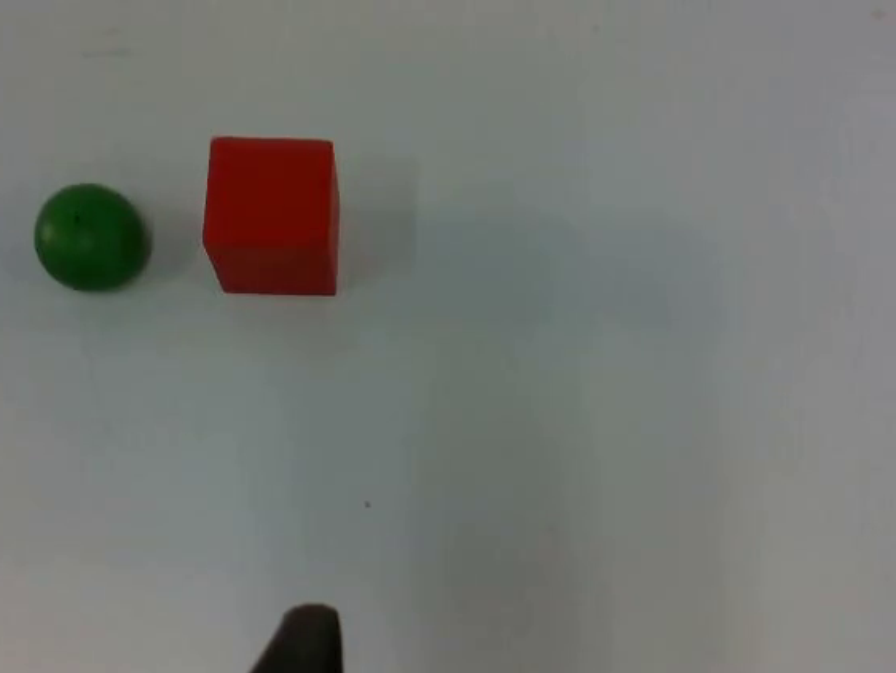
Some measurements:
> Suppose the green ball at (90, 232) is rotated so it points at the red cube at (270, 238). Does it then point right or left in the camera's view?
Right
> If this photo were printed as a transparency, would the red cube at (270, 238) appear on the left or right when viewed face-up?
Left
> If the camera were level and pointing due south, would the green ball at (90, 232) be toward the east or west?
East
